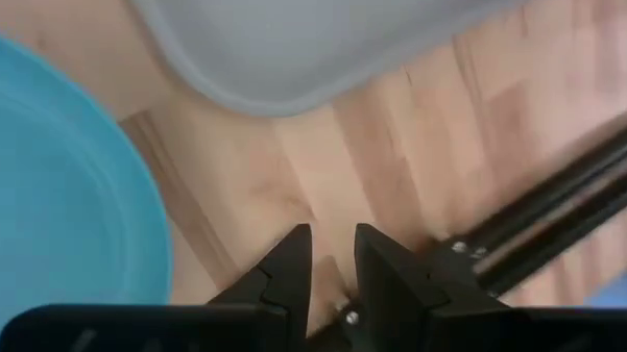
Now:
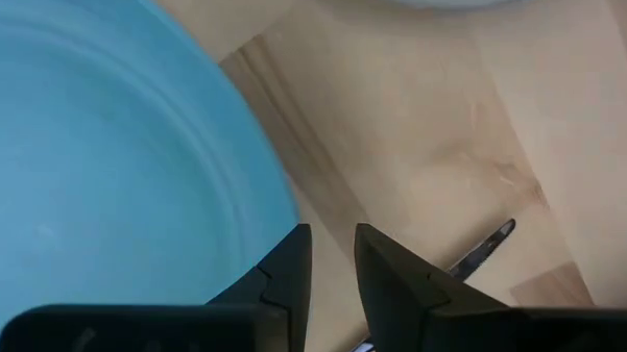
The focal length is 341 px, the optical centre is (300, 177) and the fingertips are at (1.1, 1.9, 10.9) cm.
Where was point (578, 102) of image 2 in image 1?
[327, 165]
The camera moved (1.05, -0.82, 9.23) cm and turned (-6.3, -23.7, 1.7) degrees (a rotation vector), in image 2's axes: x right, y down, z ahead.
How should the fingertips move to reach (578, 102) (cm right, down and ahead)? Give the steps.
In image 1: (327, 165)
Lens distortion: small
Corrected for the turn = (327, 165) rotated by (6.3, 23.7, -1.7) degrees = (483, 119)
Disparity in x = 483 - 578 = -95 px
Pixels from centre = 483 - 300 = 183 px
Depth = (focal length × move right - pixels from centre × move ahead) / disparity = (341 × 1.05 - 183 × 9.23) / (-95) = (358.05 - 1689.09) / (-95) = -1331.04 / (-95) = 14.0 cm
Right of the camera ≈ 11.6 cm
Down from the camera ≈ -3.1 cm
Offset = (right, down, depth) - fingertips = (11.6, -3.1, 14.0) - (1.1, 1.9, 10.9) = (10.5, -5.0, 3.1) cm
Between the fingers? no
